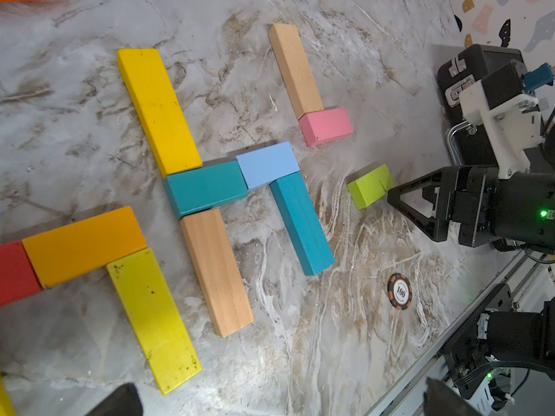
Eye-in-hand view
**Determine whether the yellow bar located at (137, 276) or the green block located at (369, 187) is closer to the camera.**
the yellow bar

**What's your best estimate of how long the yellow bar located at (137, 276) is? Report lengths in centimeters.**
8.8 cm

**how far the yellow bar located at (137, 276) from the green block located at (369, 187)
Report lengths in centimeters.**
24.6 cm

